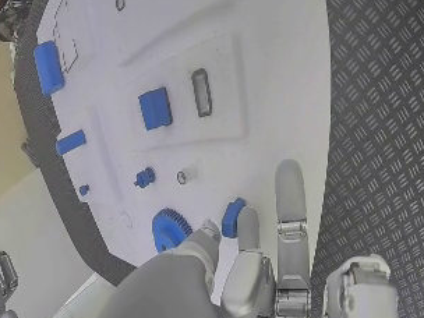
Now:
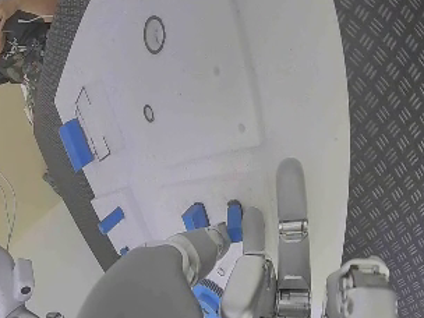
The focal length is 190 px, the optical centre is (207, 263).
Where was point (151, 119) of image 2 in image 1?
[122, 7]
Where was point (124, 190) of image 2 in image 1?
[89, 109]
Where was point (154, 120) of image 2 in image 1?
[124, 7]
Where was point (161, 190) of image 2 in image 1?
[123, 93]
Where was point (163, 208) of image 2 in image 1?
[124, 116]
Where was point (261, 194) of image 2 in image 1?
[228, 60]
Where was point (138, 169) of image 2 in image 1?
[104, 76]
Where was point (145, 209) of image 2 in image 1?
[107, 127]
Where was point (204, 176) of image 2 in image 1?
[168, 56]
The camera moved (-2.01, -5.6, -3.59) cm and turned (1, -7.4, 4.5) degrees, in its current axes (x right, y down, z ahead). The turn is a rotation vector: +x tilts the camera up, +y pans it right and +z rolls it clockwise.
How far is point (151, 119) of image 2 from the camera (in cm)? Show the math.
In image 1: (122, 7)
Lens distortion: too large to triangulate
Estimated depth ≈ 13.1 cm
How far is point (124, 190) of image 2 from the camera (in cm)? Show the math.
In image 1: (89, 109)
Lens distortion: too large to triangulate
Estimated depth ≈ 22.0 cm
